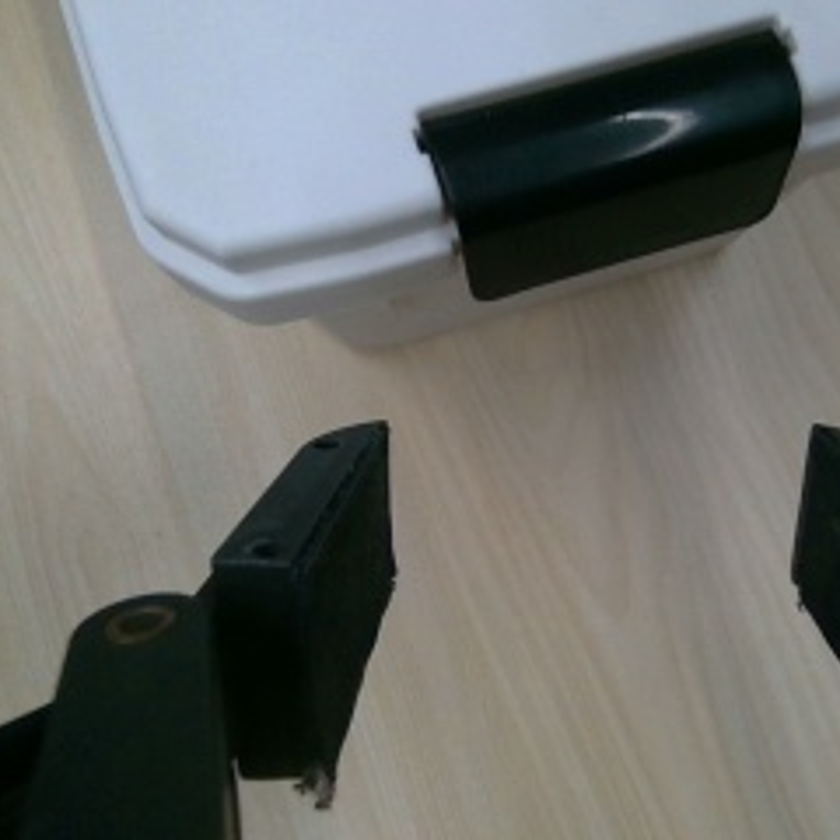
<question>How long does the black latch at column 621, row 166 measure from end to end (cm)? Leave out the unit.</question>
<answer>6.7</answer>
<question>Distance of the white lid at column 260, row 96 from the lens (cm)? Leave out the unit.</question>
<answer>13.3</answer>
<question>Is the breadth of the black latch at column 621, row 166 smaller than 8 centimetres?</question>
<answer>Yes.</answer>
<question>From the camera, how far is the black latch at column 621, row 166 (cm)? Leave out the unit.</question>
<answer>13.6</answer>
